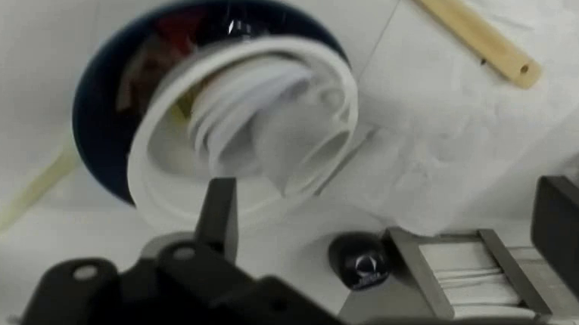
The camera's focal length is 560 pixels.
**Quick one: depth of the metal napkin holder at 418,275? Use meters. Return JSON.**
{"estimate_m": 0.525}

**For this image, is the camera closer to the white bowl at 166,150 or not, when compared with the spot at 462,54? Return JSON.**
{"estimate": true}

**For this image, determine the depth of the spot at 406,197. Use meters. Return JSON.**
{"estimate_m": 0.540}

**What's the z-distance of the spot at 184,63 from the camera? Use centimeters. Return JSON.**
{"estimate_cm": 33.0}

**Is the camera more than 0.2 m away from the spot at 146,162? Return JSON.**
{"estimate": true}

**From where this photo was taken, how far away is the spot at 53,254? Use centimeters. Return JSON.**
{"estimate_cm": 46.9}

